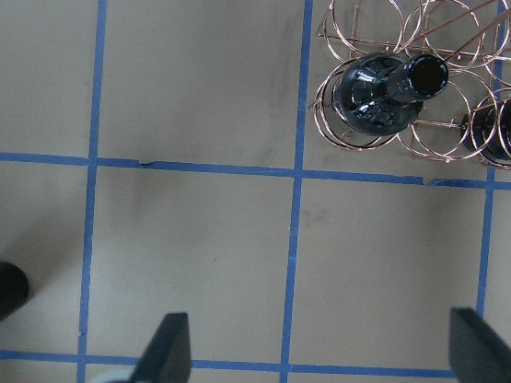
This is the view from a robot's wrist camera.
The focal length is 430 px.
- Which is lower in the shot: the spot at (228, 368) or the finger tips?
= the spot at (228, 368)
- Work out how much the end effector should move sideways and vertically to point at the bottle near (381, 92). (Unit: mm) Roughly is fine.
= 61 to the right, 92 up
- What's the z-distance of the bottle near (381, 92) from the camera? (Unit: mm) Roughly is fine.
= 324
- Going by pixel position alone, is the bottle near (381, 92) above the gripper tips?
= yes
